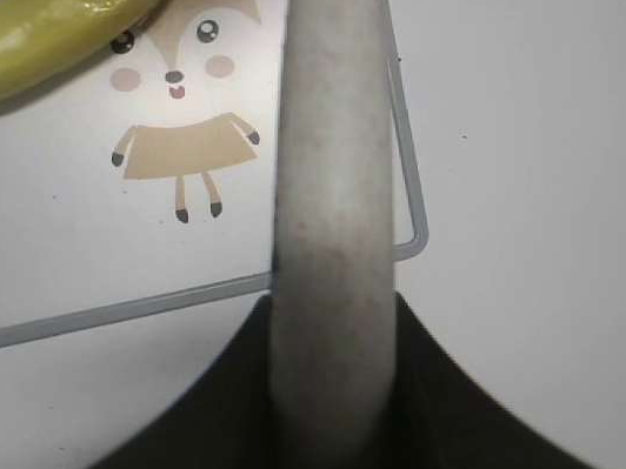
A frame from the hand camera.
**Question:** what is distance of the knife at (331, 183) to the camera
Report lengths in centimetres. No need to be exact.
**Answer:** 8

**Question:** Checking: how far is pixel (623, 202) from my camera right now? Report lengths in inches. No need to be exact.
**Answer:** 12

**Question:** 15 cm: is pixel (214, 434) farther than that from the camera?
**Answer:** No.

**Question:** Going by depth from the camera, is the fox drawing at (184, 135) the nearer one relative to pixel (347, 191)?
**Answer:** No.

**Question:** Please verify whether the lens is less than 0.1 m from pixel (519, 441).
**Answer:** Yes.

